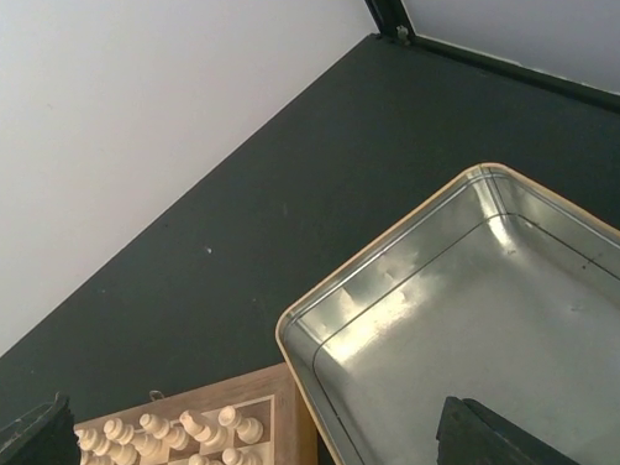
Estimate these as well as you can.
How far apart sideways are the gripper tips and the tan-rimmed tray located at (347,283), and in what direction (cm)?
=> right 6.5
Is the tan-rimmed tray located at (347,283) beyond where the jaws end up after a 10 cm advance along their pointing direction? Write 1 for yes and 0 for no.
=> 1
